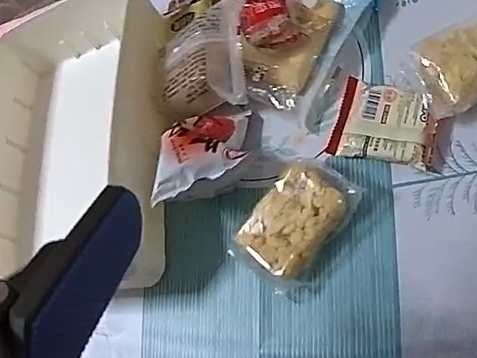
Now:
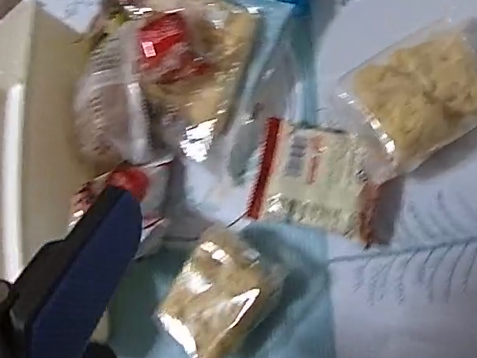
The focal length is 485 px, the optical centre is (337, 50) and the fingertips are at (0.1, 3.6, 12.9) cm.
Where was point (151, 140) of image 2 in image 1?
[244, 90]
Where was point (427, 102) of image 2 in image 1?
[476, 62]
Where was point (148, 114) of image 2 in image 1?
[244, 69]
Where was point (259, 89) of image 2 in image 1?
[338, 58]
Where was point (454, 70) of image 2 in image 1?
out of view
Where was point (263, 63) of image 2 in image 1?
[344, 39]
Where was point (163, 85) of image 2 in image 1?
[260, 47]
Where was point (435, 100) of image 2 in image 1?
out of view
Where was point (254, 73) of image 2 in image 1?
[335, 46]
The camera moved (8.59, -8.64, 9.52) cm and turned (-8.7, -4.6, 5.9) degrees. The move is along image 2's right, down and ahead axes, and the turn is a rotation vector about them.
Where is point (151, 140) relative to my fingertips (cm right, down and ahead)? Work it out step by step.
Same point in image 1: (244, 90)
Lens distortion: too large to triangulate
Depth by eye: about 33.4 cm
Right of the camera: about -13.7 cm
Down from the camera: about 6.6 cm
Offset = (right, down, depth) - fingertips = (-13.7, 6.6, 33.4) - (0.1, 3.6, 12.9) = (-13.8, 3.0, 20.5) cm
Would closing now pinch that exact spot? no
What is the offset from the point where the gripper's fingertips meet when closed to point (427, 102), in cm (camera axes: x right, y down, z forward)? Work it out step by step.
Same point in image 1: (476, 62)
Lens distortion: small
Without the rotation = (476, 62) rotated by (8.7, 4.6, -5.9) degrees = (518, -30)
Parallax in y = -30 - 102 = -132 px
Pixels from centre = -30 - 50 = -80 px
Depth = (focal length * move down - pixels from centre * move ahead) / parallax = (485 * (-8.64) - (-80) * 9.52) / (-132) = (-4190.4 - (-761.6)) / (-132) = -3428.8 / (-132) = 26.0 cm
Right of the camera = (x - centre x) * depth / focal length = (427 - 337) * 26.0 / 485 = 4.8 cm
Down from the camera = (y - centre y) * depth / focal length = (102 - 50) * 26.0 / 485 = 2.8 cm
Offset = (right, down, depth) - fingertips = (4.8, 2.8, 26.0) - (0.1, 3.6, 12.9) = (4.7, -0.8, 13.1) cm
Would closing now pinch that exact spot? no
